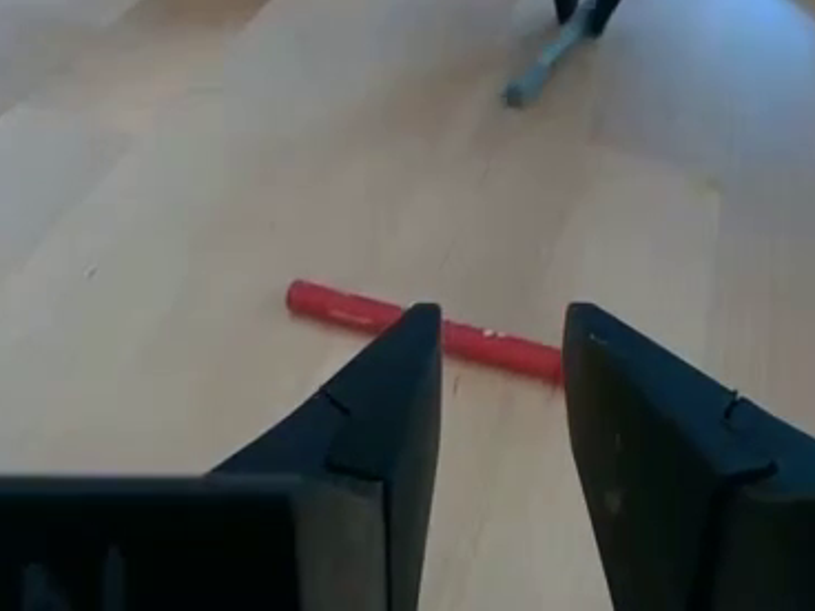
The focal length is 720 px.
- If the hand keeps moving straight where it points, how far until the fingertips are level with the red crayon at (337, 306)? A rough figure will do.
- 8 centimetres or so.
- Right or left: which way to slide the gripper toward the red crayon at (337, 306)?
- Easy: left.
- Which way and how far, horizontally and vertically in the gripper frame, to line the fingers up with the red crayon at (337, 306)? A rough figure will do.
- Move 4 centimetres to the left and 3 centimetres down.
